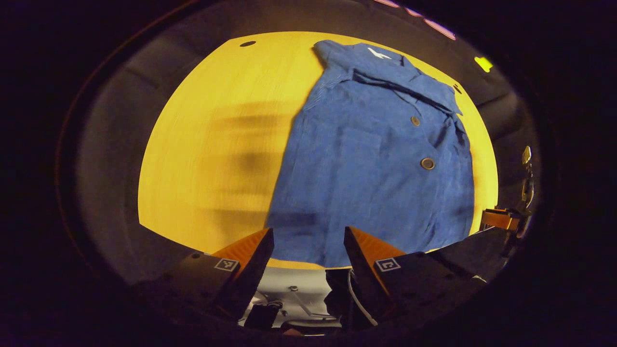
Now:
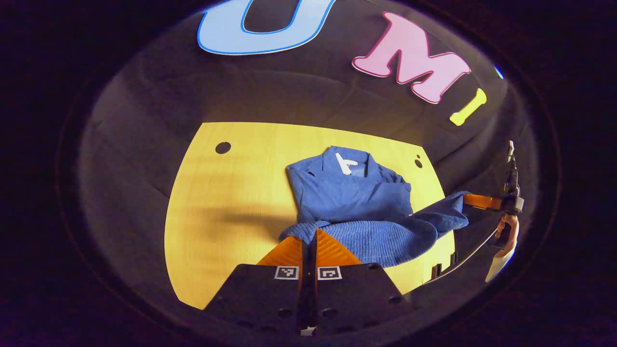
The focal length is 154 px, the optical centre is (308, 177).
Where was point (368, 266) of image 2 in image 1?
on the gripper
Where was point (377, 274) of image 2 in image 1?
on the gripper
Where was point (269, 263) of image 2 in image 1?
on the gripper
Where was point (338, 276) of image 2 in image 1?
on the gripper
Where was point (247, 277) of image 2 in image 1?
on the gripper
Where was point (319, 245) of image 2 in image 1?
on the gripper
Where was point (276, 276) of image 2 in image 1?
on the gripper
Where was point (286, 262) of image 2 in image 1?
on the gripper
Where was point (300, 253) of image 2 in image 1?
on the gripper
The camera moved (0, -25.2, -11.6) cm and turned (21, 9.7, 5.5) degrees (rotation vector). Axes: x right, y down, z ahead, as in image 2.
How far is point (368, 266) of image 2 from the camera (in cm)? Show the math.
Match in image 1: it moves with the camera, so can't triangulate
Depth by eye ≈ 7.3 cm
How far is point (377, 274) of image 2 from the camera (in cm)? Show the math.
Match in image 1: it moves with the camera, so can't triangulate
Depth by eye ≈ 6.3 cm
